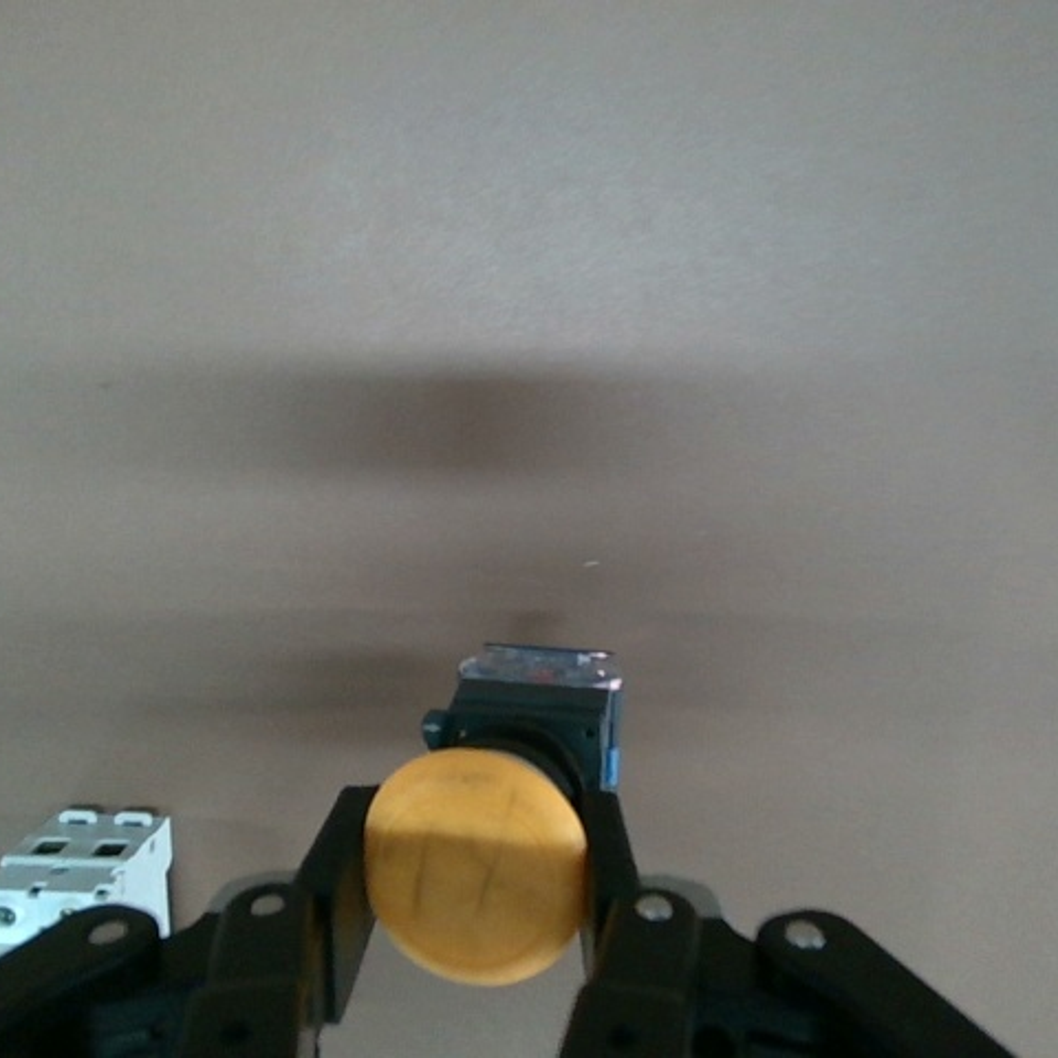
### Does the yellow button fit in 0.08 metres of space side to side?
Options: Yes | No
Yes

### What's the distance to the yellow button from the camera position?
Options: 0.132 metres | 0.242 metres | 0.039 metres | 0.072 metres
0.132 metres

